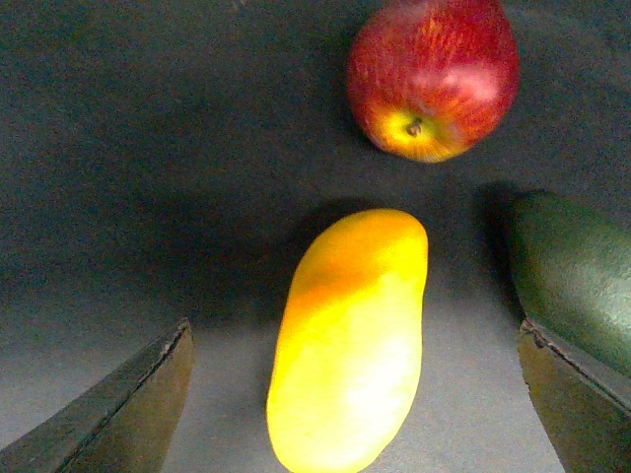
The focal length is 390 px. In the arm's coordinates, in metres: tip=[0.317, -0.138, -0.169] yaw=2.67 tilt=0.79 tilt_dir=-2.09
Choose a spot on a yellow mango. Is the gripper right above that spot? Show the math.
Yellow mango: at (350, 340)
Where the gripper would land: (331, 334)
Gap right in the image ≈ 0.007 m
Gap up in the image ≈ -0.002 m
Image right, in the arm's axes = (cos(yaw), sin(yaw)) = (cos(2.67), sin(2.67)) = (-0.891, 0.454)
Image up, in the arm's axes = (-sin(yaw), cos(yaw)) = (-0.454, -0.891)
Move = gap right × image right + gap up × image up = 0.007 × (-0.891, 0.454) + (-0.002) × (-0.454, -0.891) = (-0.005, 0.005) m
Goal = tip + move = (0.317, -0.138) + (-0.005, 0.005) = (0.312, -0.133) m
Distance to move = √((-0.005)² + 0.005²) = 0.007 m
Lined up (within 0.02 m)? 0.007 < 0.02, so yes
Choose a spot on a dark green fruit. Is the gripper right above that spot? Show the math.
Dark green fruit: at (572, 271)
Where the gripper would land: (331, 334)
Gap right in the image ≈ 0.098 m
Gap up in the image ≈ 0.026 m
Image right, in the arm's axes = (cos(yaw), sin(yaw)) = (cos(2.67), sin(2.67)) = (-0.891, 0.454)
Image up, in the arm's axes = (-sin(yaw), cos(yaw)) = (-0.454, -0.891)
Move = gap right × image right + gap up × image up = 0.098 × (-0.891, 0.454) + 0.026 × (-0.454, -0.891) = (-0.099, 0.021) m
Goal = tip + move = (0.317, -0.138) + (-0.099, 0.021) = (0.218, -0.117) m
Distance to move = √((-0.099)² + 0.021²) = 0.101 m
Lined up (within 0.02 m)? 0.101 ≥ 0.02, so no
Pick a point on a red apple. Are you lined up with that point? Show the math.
Red apple: at (434, 74)
Where the gripper would land: (331, 334)
Gap right in the image ≈ 0.035 m
Gap up in the image ≈ 0.093 m
Image right, in the arm's axes = (cos(yaw), sin(yaw)) = (cos(2.67), sin(2.67)) = (-0.891, 0.454)
Image up, in the arm's axes = (-sin(yaw), cos(yaw)) = (-0.454, -0.891)
Move = gap right × image right + gap up × image up = 0.035 × (-0.891, 0.454) + 0.093 × (-0.454, -0.891) = (-0.073, -0.067) m
Goal = tip + move = (0.317, -0.138) + (-0.073, -0.067) = (0.244, -0.205) m
Distance to move = √((-0.073)² + (-0.067)²) = 0.099 m
Lined up (within 0.02 m)? 0.099 ≥ 0.02, so no
